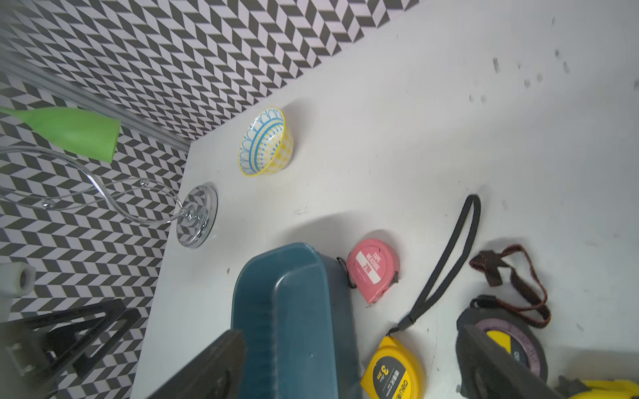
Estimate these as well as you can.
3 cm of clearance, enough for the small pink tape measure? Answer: No.
